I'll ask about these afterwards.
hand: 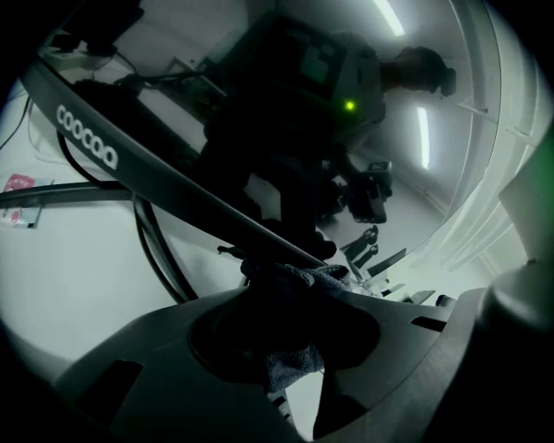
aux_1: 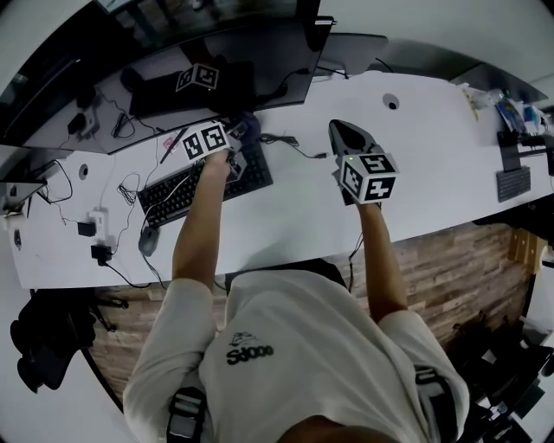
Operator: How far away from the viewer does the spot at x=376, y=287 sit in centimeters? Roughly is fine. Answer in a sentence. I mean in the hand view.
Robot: The camera sees the spot at x=376, y=287 at a depth of 74 cm.
